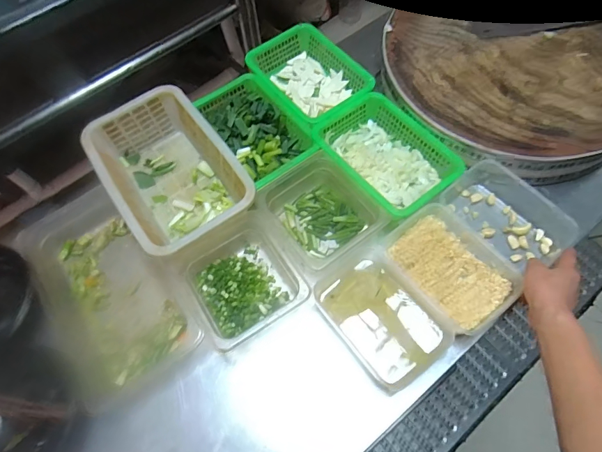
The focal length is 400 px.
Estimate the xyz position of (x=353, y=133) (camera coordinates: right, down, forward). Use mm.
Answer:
(95, -167, 715)

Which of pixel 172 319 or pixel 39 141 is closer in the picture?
pixel 172 319

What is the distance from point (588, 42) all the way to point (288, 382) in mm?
752

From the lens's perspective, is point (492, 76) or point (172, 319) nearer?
point (172, 319)

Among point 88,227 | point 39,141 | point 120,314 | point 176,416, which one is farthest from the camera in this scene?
point 39,141

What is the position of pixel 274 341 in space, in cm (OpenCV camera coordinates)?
(-3.9, 16.6, 56.8)

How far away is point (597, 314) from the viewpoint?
4.319ft

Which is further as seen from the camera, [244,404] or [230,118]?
[230,118]

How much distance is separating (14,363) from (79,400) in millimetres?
102

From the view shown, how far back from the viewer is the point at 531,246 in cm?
61.8

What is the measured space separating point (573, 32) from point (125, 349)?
918 millimetres

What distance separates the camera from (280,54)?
0.782m

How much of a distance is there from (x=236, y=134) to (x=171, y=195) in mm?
154

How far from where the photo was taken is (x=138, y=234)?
549 millimetres

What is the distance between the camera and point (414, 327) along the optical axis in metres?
0.543

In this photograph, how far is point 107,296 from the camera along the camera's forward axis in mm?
613

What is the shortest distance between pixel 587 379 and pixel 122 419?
547 millimetres

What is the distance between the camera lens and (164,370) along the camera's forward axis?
555 millimetres

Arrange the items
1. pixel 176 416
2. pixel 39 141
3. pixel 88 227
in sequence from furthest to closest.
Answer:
1. pixel 39 141
2. pixel 88 227
3. pixel 176 416

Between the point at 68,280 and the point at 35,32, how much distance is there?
565 millimetres

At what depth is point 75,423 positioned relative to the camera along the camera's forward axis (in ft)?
1.749

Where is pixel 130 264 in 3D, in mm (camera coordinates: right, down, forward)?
(-272, 62, 632)

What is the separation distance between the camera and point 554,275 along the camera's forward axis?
47.0cm
